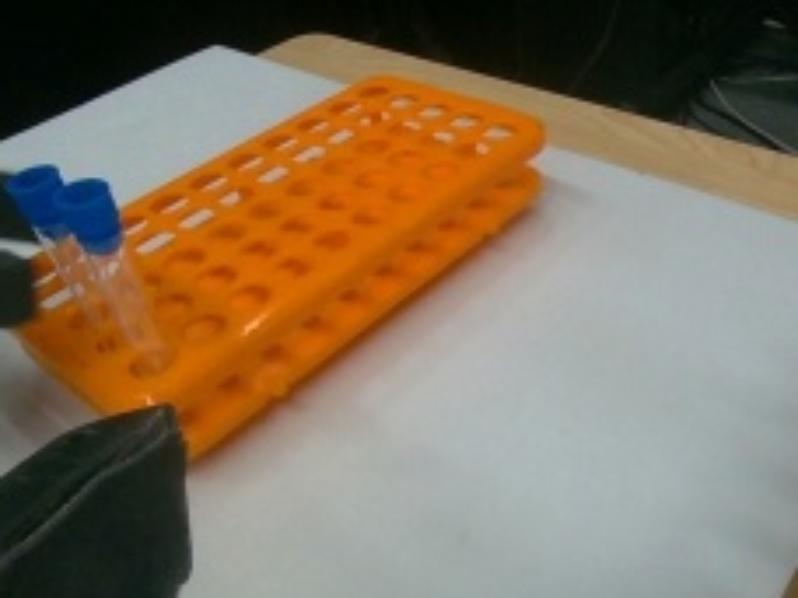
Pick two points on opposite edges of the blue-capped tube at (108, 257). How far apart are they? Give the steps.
True size ≈ 6.9 cm
Edges: (77, 183), (156, 370)
Apparent size = √((156 - 77)² + (370 - 183)²) = 203 px
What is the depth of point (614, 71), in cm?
158.4
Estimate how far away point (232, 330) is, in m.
0.284
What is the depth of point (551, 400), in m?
0.311
